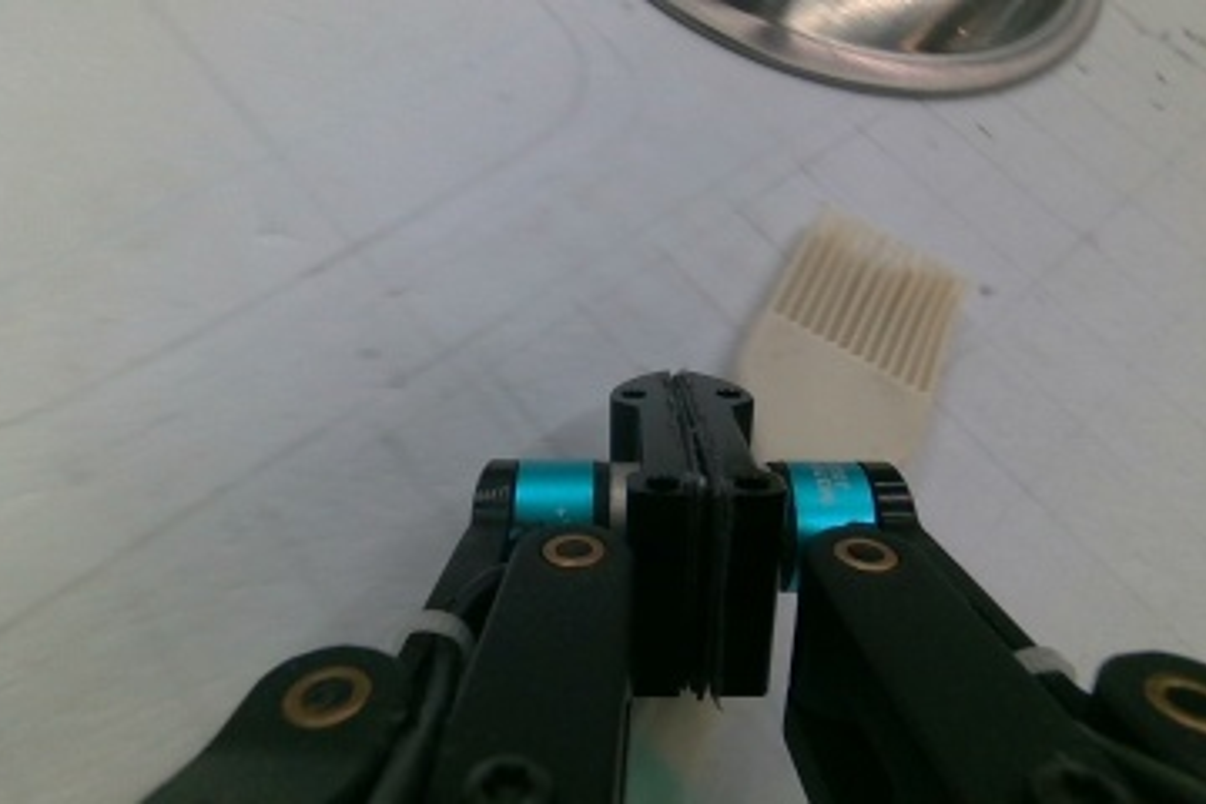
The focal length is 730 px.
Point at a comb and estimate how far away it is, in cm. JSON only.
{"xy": [855, 336], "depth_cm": 13.3}
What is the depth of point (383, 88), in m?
0.14
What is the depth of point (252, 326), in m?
0.12
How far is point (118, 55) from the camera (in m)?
0.14
